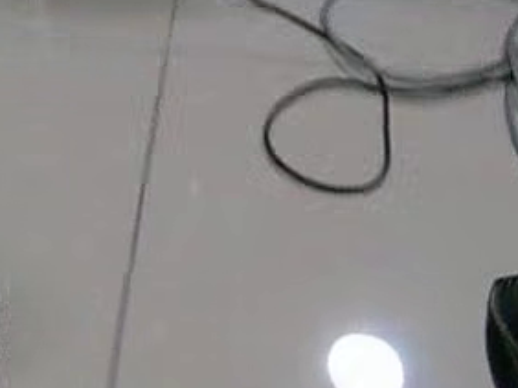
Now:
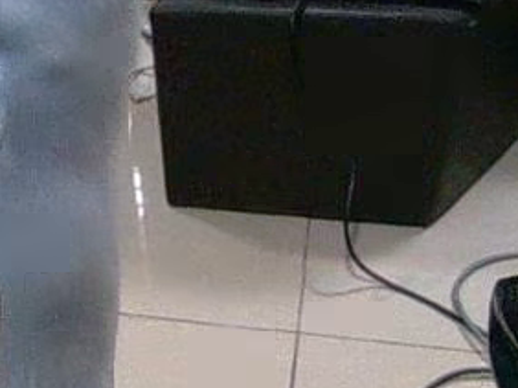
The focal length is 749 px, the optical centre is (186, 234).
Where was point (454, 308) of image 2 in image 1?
[322, 24]
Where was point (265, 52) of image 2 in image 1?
out of view
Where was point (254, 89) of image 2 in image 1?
out of view
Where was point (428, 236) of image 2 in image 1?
out of view
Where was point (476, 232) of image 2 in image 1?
out of view
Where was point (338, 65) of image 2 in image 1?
out of view
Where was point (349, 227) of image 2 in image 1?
out of view
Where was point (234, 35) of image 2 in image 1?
out of view
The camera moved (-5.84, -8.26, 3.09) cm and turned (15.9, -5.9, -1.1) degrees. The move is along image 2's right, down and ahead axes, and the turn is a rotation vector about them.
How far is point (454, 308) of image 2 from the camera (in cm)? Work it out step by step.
Match in image 1: (322, 24)
Lens distortion: small
Without the rotation = (322, 24) rotated by (-15.9, 5.9, 1.1) degrees = (399, 238)
Shift in y = 238 - 308 = -70 px
Pixels from centre = 238 - 234 = 4 px
Depth = (focal length * move down - pixels from centre * move ahead) / shift = (749 * (-8.26) - 4 * 3.09) / (-70) = (-6186.74 - 12.36) / (-70) = -6199.1 / (-70) = 88.6 cm
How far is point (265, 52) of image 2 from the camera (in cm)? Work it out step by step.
Match in image 1: out of view, so can't triangulate
Depth by eye ~ 89.7 cm
